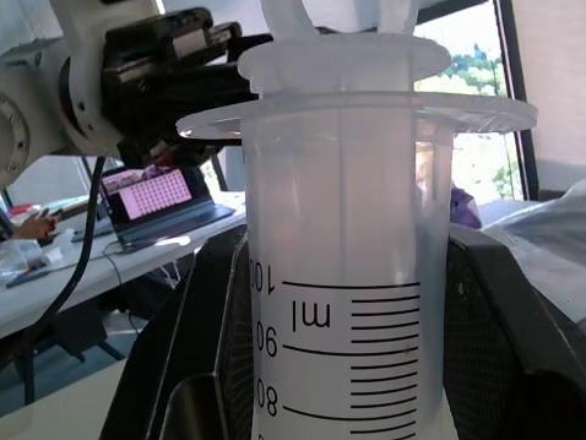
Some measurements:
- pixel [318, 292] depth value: 7.5 cm
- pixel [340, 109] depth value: 7.1 cm
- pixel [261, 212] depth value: 8.0 cm
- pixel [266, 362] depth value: 8.2 cm
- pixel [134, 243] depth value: 114.1 cm
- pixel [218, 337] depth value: 6.3 cm
